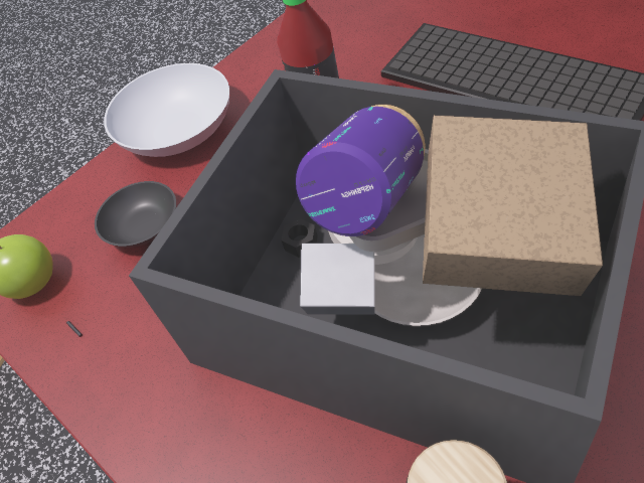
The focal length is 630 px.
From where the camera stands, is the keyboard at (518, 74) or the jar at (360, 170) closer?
jar
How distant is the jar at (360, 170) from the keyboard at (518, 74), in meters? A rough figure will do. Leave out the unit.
0.46
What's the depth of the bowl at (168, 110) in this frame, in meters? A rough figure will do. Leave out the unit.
0.98
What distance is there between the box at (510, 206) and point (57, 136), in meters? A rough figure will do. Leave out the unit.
2.29
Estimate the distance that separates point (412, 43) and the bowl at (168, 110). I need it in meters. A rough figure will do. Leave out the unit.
0.39
